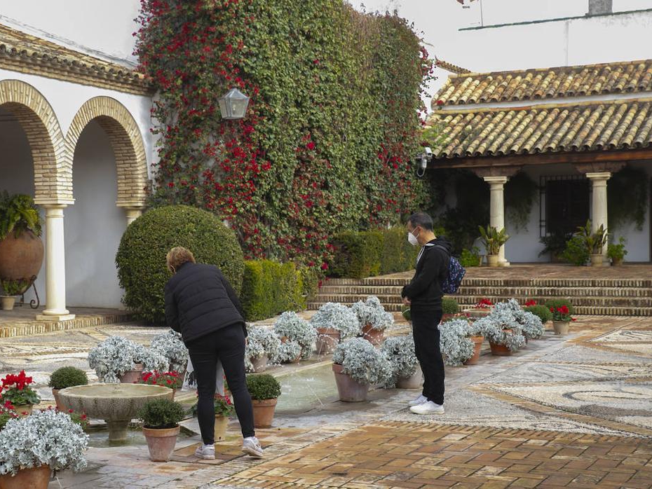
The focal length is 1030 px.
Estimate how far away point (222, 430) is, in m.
6.910
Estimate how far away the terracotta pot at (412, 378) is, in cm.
928.1
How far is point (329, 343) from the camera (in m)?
11.633
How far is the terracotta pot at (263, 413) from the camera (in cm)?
737.1
